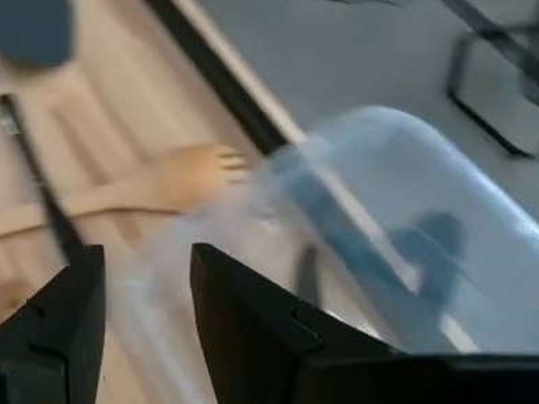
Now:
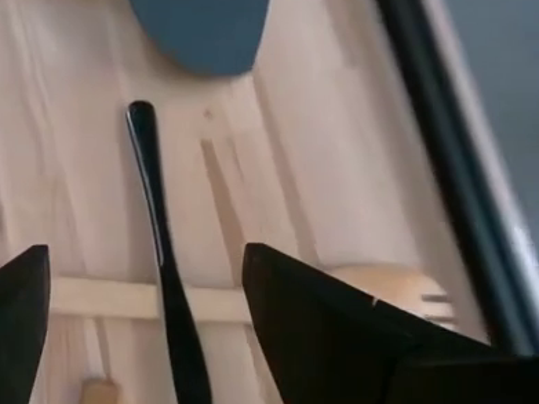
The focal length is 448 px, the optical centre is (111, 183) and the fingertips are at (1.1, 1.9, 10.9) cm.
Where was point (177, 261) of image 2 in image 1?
[48, 183]
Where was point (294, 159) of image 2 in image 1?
[116, 102]
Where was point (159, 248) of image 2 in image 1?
[33, 179]
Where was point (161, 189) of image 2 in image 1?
[28, 143]
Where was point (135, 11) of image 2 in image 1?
out of view
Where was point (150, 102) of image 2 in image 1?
[10, 94]
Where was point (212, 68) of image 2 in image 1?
[45, 60]
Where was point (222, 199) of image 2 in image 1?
[73, 138]
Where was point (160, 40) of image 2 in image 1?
[7, 51]
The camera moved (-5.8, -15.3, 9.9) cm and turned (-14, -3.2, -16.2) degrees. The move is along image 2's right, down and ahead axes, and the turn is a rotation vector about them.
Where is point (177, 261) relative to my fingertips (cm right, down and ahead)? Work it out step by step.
In image 1: (48, 183)
Lens distortion: small
Without the rotation = (48, 183) rotated by (14, 3.2, 16.2) degrees = (90, 58)
Disparity in y = 58 − 261 = -203 px
Pixels from centre = 58 − 183 = -125 px
Depth = (focal length × move down − pixels from centre × move ahead) / disparity = (448 × (-15.3) − (-125) × 9.9) / (-203) = (-6854.4 − (-1237.5)) / (-203) = -5616.9 / (-203) = 27.7 cm
Right of the camera = (x − centre x) × depth / focal length = (177 − 111) × 27.7 / 448 = 4.1 cm
Down from the camera = (y − centre y) × depth / focal length = (261 − 183) × 27.7 / 448 = 4.8 cm
Offset = (right, down, depth) − fingertips = (4.1, 4.8, 27.7) − (1.1, 1.9, 10.9) = (3.0, 2.9, 16.8) cm
Would the fingertips close on that exact spot? no
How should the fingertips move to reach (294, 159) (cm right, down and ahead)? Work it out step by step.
In image 1: (116, 102)
Lens distortion: small
Without the rotation = (116, 102) rotated by (14, 3.2, 16.2) degrees = (183, -9)
Disparity in y = -9 − 159 = -168 px
Pixels from centre = -9 − 183 = -192 px
Depth = (focal length × move down − pixels from centre × move ahead) / disparity = (448 × (-15.3) − (-192) × 9.9) / (-168) = (-6854.4 − (-1900.8)) / (-168) = -4953.6 / (-168) = 29.5 cm
Right of the camera = (x − centre x) × depth / focal length = (294 − 111) × 29.5 / 448 = 12.1 cm
Down from the camera = (y − centre y) × depth / focal length = (159 − 183) × 29.5 / 448 = -1.6 cm
Offset = (right, down, depth) − fingertips = (12.1, -1.6, 29.5) − (1.1, 1.9, 10.9) = (11.0, -3.5, 18.6) cm
Would the fingertips close on that exact spot? no
